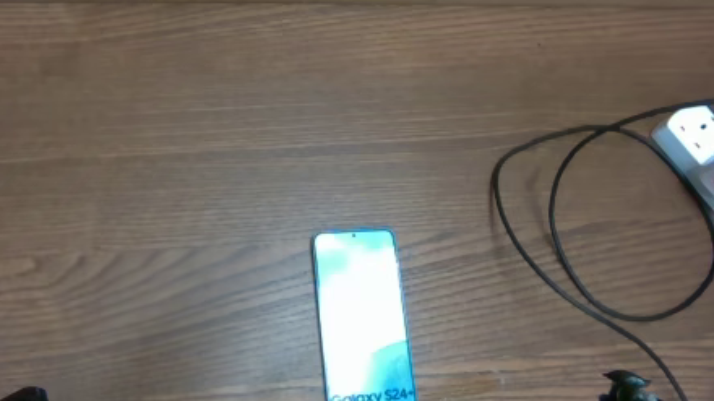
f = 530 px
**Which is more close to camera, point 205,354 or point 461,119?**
Going with point 205,354.

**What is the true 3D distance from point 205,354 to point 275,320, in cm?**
Straight line: 6.4 cm.

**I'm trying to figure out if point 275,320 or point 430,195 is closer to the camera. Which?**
Point 275,320 is nearer.

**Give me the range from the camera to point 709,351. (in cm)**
The camera is 52.9 cm from point 709,351.

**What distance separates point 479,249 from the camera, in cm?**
It's about 50.9 cm away.

